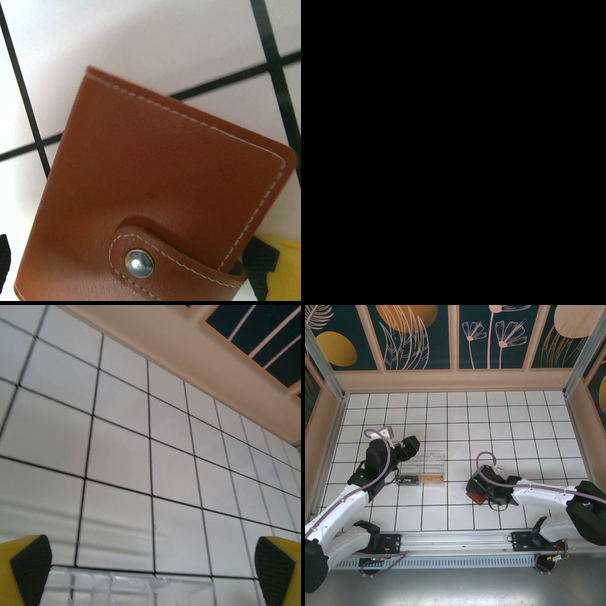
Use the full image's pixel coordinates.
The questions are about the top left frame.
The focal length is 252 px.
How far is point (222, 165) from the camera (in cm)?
7.1
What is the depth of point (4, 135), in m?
0.125
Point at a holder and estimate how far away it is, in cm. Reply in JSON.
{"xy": [172, 184], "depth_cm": 7.6}
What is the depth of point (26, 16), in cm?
11.1
